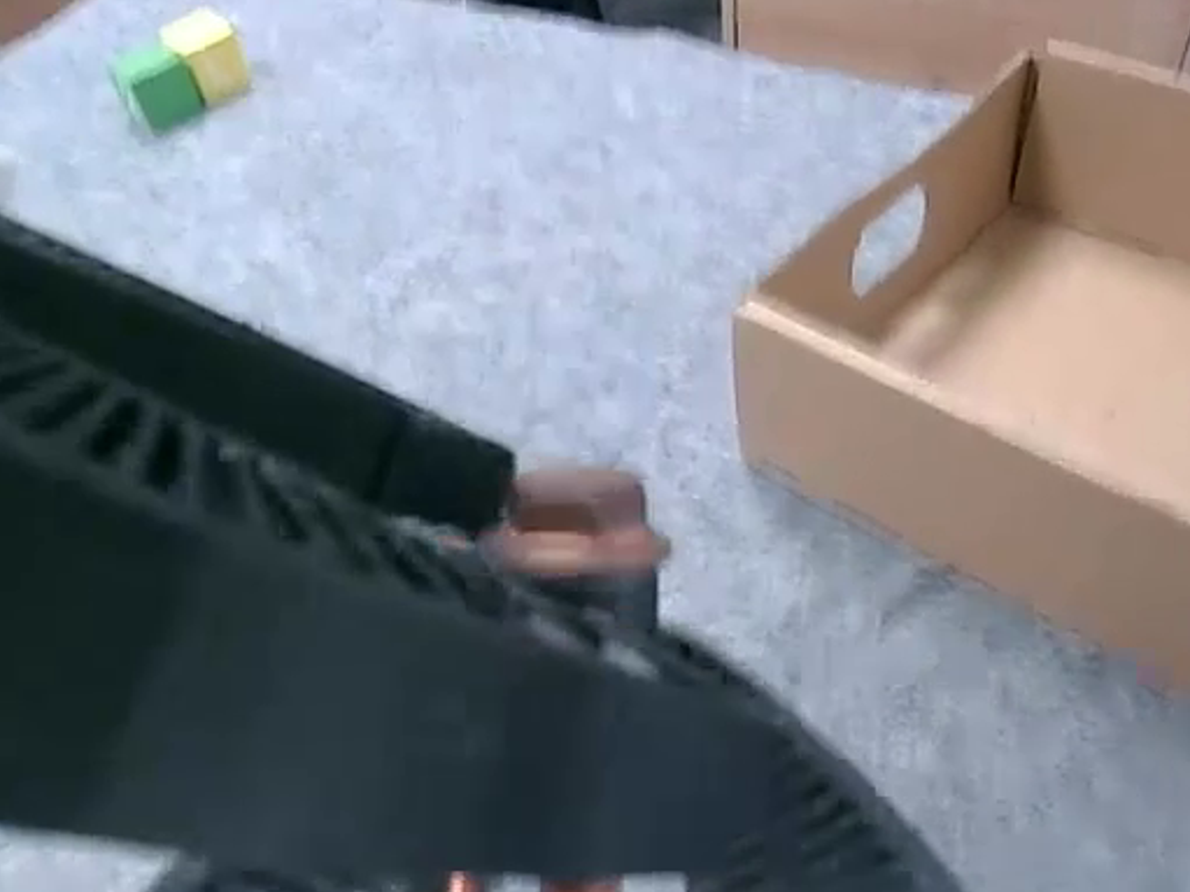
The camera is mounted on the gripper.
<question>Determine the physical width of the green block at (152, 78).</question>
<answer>36 millimetres</answer>
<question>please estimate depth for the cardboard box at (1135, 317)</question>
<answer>367 millimetres</answer>
